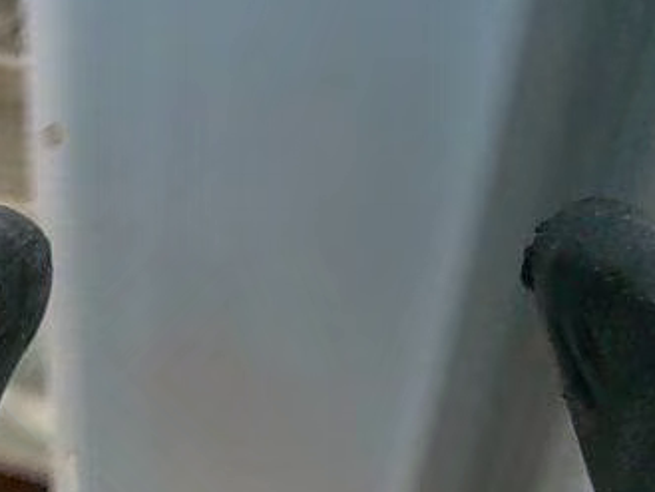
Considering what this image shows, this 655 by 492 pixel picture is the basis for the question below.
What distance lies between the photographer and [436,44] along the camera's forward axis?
126 mm

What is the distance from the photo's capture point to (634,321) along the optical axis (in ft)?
0.269

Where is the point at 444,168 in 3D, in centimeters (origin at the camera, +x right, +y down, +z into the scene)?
(1.9, -1.3, 13.6)

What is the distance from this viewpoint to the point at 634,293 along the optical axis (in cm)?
8.2

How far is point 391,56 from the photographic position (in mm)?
128

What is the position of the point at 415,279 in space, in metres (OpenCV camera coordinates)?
(0.015, 0.006, 0.148)

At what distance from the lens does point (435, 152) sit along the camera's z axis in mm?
135

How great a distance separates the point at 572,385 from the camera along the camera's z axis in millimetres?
95

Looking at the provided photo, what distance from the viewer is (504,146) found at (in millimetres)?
131

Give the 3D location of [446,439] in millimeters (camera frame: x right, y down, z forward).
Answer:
(22, 37, 158)

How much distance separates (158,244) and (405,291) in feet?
0.155

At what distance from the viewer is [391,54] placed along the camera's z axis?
5.05 inches

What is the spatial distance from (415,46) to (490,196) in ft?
0.091

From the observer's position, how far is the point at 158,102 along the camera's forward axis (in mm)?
140
